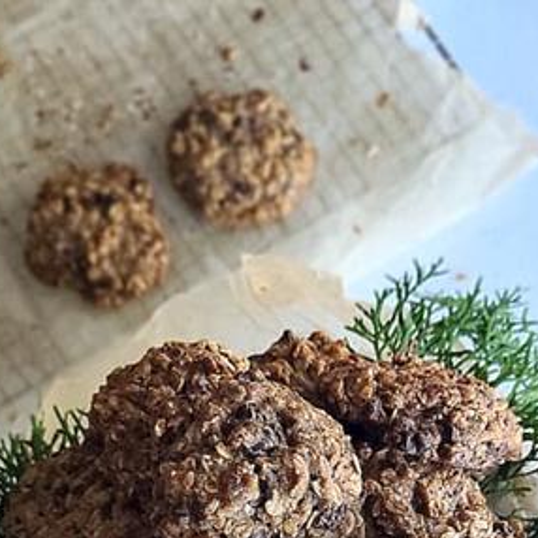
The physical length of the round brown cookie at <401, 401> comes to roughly 95 millimeters.
